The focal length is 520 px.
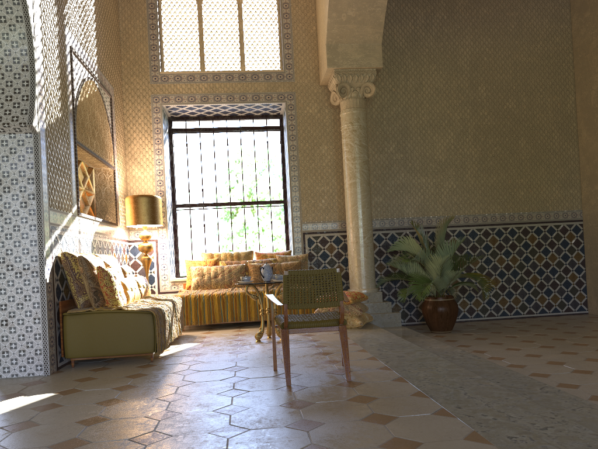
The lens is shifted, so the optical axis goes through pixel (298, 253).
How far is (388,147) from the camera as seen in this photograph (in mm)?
12222

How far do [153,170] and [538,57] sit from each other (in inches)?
380

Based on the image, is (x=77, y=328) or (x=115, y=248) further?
(x=115, y=248)

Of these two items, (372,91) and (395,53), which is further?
(395,53)

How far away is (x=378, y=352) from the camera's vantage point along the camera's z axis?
706cm

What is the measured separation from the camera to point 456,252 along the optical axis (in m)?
12.3

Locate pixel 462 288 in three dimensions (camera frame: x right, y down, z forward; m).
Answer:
(3.90, 0.84, 12.34)

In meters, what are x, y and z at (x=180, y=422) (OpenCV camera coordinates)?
(-0.99, 1.42, 4.32)

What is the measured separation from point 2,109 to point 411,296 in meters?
9.02

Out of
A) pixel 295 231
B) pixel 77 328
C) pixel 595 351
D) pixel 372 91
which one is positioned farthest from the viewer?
pixel 295 231

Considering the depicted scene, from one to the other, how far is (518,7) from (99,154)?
410 inches

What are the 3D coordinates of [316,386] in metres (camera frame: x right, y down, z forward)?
(0.18, 1.37, 5.33)

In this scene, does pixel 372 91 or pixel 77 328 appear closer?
pixel 77 328

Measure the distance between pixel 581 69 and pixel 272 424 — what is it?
40.4ft

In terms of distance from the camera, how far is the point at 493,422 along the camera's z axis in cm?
394

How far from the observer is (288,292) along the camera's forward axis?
549 centimetres

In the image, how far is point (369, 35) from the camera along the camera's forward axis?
1096cm

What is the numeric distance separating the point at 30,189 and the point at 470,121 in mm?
9836

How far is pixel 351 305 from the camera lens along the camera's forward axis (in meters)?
9.61

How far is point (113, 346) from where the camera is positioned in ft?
23.0

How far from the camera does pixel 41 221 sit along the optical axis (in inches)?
259

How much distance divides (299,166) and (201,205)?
2.65 m

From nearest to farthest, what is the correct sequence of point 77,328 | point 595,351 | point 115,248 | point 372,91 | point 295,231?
1. point 77,328
2. point 595,351
3. point 115,248
4. point 372,91
5. point 295,231
